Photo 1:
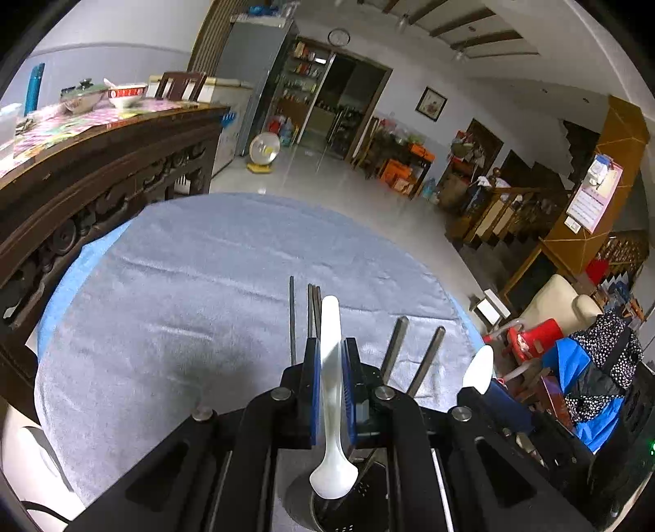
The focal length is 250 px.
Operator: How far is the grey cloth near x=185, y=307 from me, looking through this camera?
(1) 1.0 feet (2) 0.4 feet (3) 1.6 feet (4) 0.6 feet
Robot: (1) 1.0 feet
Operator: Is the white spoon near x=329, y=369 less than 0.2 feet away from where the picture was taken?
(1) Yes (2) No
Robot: (2) No
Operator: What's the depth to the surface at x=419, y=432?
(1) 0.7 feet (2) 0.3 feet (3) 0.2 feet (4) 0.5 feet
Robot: (3) 0.2 feet
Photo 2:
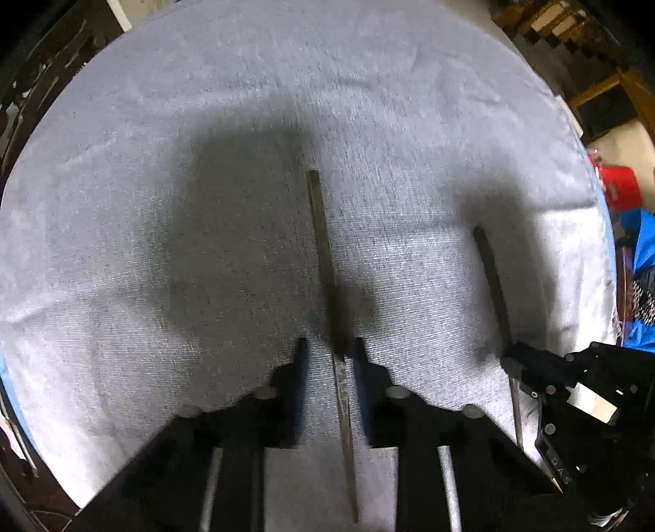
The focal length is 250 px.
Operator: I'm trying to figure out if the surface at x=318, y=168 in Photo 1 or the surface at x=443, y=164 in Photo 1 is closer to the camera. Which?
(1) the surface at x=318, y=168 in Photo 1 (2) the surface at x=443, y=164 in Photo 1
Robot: (1) the surface at x=318, y=168 in Photo 1
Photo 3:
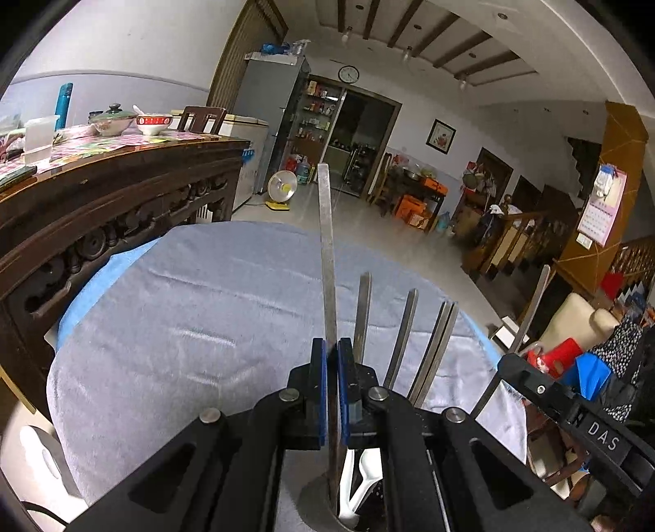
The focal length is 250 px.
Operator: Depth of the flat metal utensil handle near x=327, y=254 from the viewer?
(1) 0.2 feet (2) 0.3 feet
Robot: (2) 0.3 feet
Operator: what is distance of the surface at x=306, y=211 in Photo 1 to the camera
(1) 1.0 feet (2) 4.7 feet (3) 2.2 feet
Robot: (3) 2.2 feet
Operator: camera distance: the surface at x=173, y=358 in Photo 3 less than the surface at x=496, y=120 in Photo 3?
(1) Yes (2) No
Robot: (1) Yes
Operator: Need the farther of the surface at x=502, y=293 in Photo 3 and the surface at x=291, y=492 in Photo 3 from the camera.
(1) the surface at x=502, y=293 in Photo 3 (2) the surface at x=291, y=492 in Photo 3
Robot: (1) the surface at x=502, y=293 in Photo 3
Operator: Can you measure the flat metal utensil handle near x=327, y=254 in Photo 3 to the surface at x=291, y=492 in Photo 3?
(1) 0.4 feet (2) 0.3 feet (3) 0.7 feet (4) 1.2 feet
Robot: (3) 0.7 feet
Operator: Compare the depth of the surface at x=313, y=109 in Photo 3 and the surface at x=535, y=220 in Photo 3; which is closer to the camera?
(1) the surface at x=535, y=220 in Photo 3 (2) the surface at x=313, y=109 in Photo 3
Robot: (1) the surface at x=535, y=220 in Photo 3
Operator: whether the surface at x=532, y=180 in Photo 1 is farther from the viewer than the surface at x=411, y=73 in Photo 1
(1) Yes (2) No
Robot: (1) Yes
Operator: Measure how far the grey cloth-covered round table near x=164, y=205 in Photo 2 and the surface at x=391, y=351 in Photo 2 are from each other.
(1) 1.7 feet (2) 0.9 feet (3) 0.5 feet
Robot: (3) 0.5 feet
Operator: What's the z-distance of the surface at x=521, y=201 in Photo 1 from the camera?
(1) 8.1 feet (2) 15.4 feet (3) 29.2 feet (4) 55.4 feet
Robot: (1) 8.1 feet
